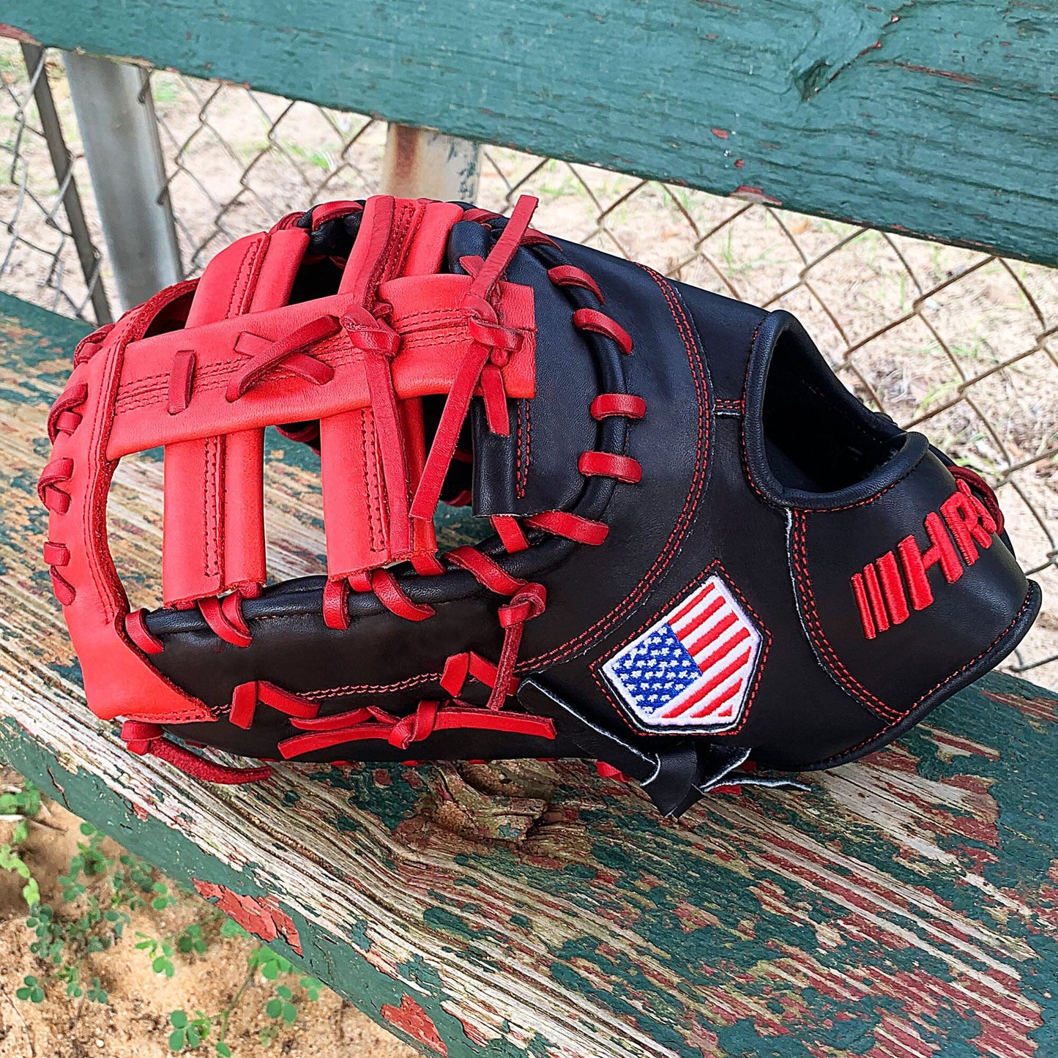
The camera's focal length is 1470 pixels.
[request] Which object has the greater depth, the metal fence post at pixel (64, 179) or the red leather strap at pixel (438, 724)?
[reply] metal fence post
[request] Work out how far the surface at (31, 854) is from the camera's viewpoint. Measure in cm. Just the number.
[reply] 65.1
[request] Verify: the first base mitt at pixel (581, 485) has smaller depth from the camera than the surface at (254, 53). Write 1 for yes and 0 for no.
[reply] 1
